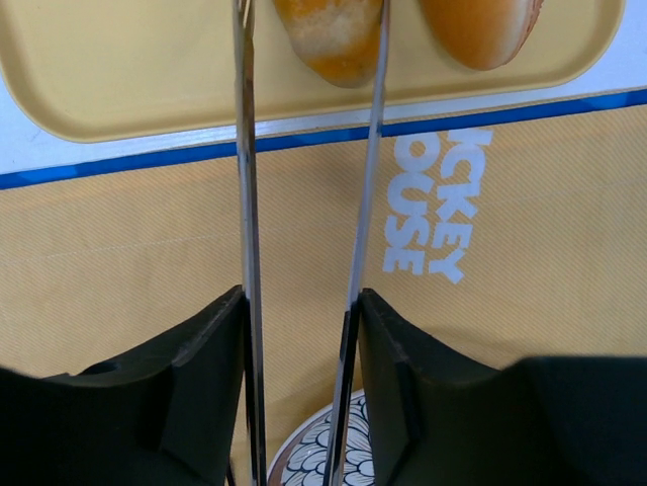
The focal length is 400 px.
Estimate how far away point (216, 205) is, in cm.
22.7
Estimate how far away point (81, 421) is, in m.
0.05
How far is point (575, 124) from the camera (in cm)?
21.8
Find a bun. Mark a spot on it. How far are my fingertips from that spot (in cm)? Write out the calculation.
Where the fingertips would meet: pixel (304, 294), depth ≈ 14.9 cm
Bun: pixel (334, 34), depth ≈ 17.4 cm
Ahead = object depth − fingertip depth = 17.4 − 14.9 = 2.5 cm
Right of the fingertips ≈ 1.2 cm
Down from the fingertips ≈ -11.2 cm
Total distance = √(ahead² + right² + down²) = √(2.5² + 1.2² + (-11.2)²) = 11.5 cm
